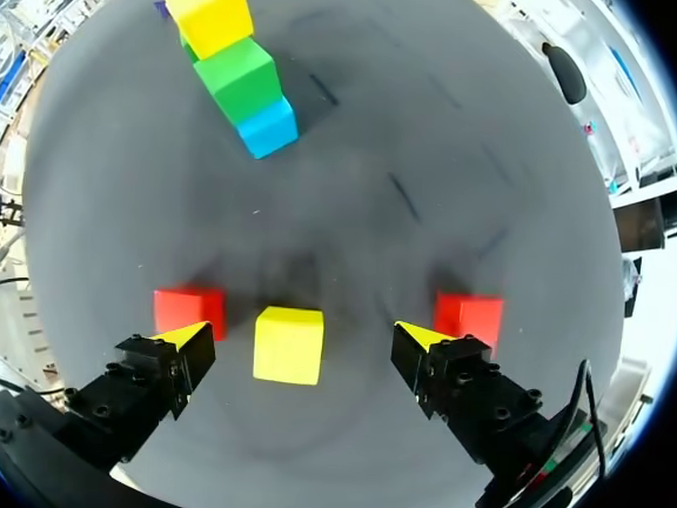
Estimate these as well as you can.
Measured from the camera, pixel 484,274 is 143 millimeters away.
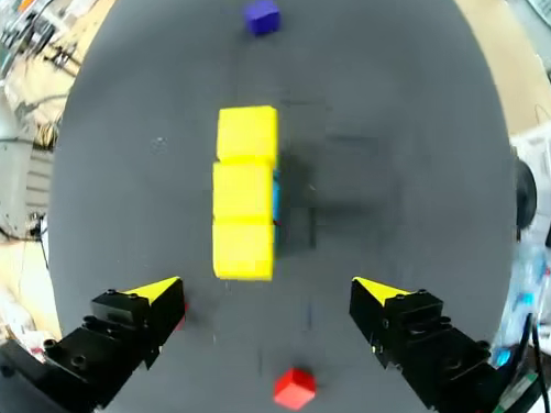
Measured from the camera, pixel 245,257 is 117 millimeters away.
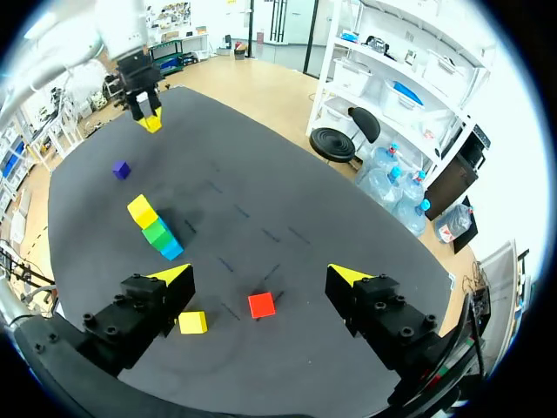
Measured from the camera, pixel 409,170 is 1016 millimeters away.
